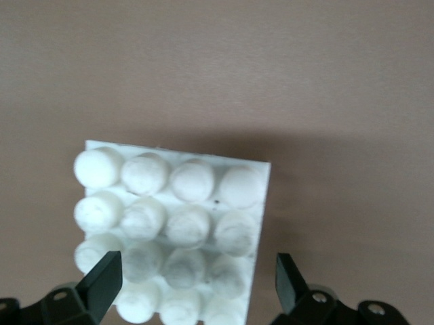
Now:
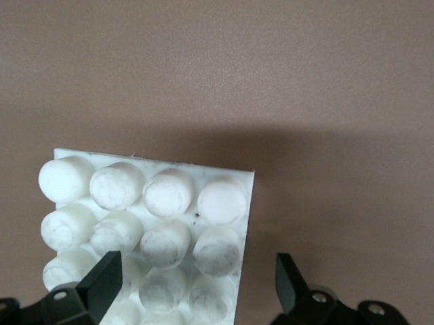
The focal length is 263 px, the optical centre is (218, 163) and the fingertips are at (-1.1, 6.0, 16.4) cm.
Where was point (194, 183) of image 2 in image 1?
[217, 171]
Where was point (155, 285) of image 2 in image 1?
[179, 264]
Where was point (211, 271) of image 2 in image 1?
[231, 251]
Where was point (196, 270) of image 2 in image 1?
[217, 251]
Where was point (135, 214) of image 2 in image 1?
[160, 200]
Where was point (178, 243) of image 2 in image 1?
[201, 226]
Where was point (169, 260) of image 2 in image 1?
[193, 241]
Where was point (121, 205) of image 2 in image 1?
[151, 191]
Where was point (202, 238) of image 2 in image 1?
[223, 221]
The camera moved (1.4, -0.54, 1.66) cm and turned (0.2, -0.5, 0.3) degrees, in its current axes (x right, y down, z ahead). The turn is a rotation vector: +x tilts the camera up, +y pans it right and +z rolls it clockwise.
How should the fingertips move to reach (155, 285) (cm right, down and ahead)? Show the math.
Match in image 1: (179, 264)
Lens distortion: small
With the camera's turn undone = (179, 264) rotated by (-0.2, 0.5, -0.3) degrees = (182, 265)
Parallax in x = 182 - 155 = 27 px
Pixels from centre = 182 - 218 = -36 px
Depth = (focal length * move right - pixels from centre * move ahead) / parallax = (263 * 1.4 - (-36) * 1.66) / 27 = (368.2 - (-59.76)) / 27 = 427.96 / 27 = 15.9 cm
Right of the camera = (x - centre x) * depth / focal length = (155 - 218) * 15.9 / 263 = -3.8 cm
Down from the camera = (y - centre y) * depth / focal length = (285 - 163) * 15.9 / 263 = 7.4 cm
Offset = (right, down, depth) - fingertips = (-3.8, 7.4, 15.9) - (-1.1, 6.0, 16.4) = (-2.7, 1.4, -0.5) cm
Would the fingertips close on that exact spot? maybe
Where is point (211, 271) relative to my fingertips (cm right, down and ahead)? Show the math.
Match in image 1: (231, 251)
Lens distortion: small
With the camera's turn undone = (231, 251) rotated by (-0.2, 0.5, -0.3) degrees = (234, 252)
Parallax in x = 234 - 211 = 23 px
Pixels from centre = 234 - 218 = 16 px
Depth = (focal length * move right - pixels from centre * move ahead) / parallax = (263 * 1.4 - 16 * 1.66) / 23 = (368.2 - 26.56) / 23 = 341.64 / 23 = 14.9 cm
Right of the camera = (x - centre x) * depth / focal length = (211 - 218) * 14.9 / 263 = -0.4 cm
Down from the camera = (y - centre y) * depth / focal length = (271 - 163) * 14.9 / 263 = 6.1 cm
Offset = (right, down, depth) - fingertips = (-0.4, 6.1, 14.9) - (-1.1, 6.0, 16.4) = (0.7, 0.1, -1.5) cm
Would the fingertips close on that exact spot? yes
